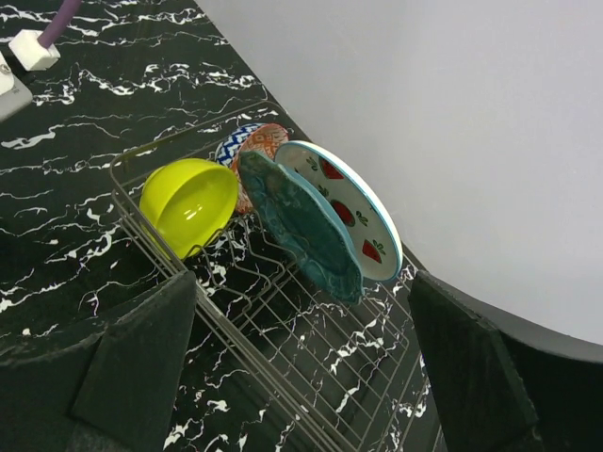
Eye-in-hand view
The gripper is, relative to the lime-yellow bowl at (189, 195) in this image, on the right.
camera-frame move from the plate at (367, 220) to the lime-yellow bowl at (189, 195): 193 mm to the left, 27 mm up and 16 mm back
